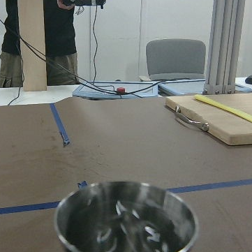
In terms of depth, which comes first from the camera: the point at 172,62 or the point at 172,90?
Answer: The point at 172,90.
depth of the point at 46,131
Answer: 53.2 centimeters.
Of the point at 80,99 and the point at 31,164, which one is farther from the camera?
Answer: The point at 80,99.
